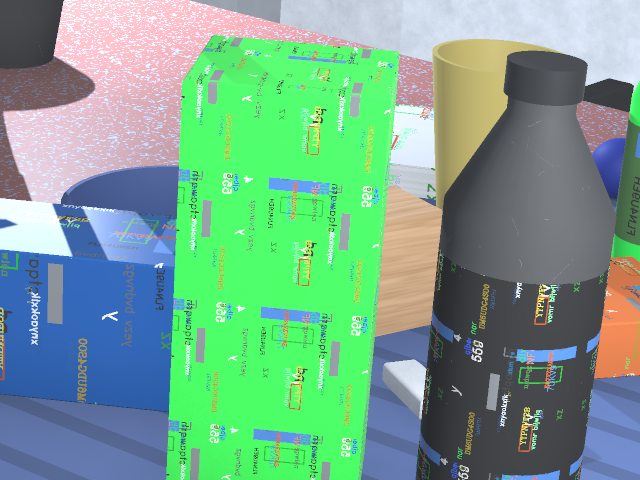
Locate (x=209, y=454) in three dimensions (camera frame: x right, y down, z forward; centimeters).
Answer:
(-4.3, 8.4, 63.8)

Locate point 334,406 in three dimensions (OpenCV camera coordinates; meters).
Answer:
(0.006, 0.064, 0.626)

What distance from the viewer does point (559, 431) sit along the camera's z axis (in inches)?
24.89

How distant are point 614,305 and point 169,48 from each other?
2.066 ft

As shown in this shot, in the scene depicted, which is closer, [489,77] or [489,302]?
[489,302]

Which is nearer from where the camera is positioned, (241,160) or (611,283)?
(241,160)

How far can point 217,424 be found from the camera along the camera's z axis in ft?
2.077

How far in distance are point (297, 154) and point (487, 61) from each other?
0.423 metres

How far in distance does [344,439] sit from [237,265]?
81 millimetres

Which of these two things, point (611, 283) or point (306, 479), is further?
point (611, 283)

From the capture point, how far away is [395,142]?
107.6 centimetres

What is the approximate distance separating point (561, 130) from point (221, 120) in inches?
4.95

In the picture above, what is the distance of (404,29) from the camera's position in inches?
169.98

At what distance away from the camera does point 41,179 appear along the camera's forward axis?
1.021m

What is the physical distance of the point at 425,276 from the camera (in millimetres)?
835

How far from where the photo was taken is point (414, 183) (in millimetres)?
1035

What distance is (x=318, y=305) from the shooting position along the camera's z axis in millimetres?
612
